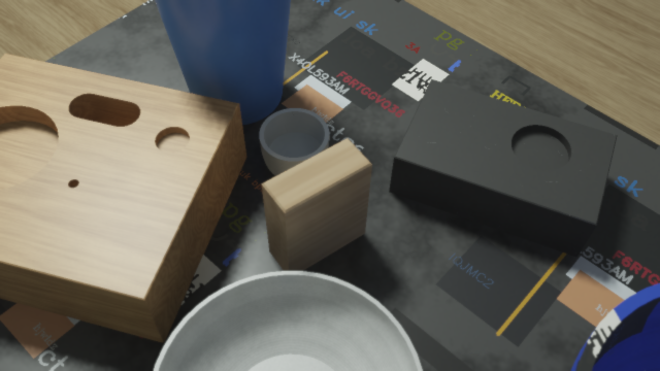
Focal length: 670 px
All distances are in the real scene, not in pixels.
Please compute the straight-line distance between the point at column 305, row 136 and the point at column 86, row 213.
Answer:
0.12m.
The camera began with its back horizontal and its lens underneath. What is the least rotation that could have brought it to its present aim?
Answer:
36 deg.
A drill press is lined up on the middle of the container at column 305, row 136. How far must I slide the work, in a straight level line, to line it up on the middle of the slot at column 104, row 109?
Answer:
0.09m.
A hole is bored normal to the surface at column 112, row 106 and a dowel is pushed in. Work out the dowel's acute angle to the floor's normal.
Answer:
90 deg.
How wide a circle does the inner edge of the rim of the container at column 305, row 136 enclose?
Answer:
0.03m.
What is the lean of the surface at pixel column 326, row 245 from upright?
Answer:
0 deg.
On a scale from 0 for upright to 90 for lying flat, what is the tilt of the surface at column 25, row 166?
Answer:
90 deg.
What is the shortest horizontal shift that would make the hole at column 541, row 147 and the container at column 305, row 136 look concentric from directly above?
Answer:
0.12m.
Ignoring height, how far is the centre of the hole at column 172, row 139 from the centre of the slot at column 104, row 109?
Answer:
0.04m.
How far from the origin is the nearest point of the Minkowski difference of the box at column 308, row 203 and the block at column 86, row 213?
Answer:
0.03m.
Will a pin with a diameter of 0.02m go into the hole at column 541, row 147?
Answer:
Yes.
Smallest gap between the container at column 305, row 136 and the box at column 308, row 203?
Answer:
0.02m.
